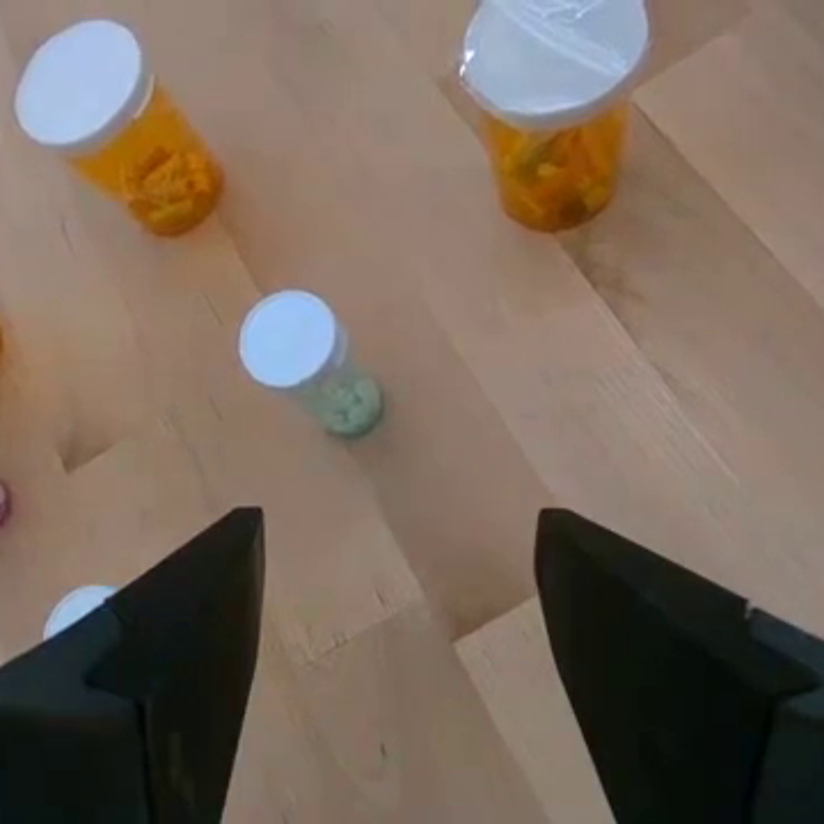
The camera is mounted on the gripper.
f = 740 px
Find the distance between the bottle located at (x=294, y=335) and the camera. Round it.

0.19 m.

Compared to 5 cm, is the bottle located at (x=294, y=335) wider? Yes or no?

No.

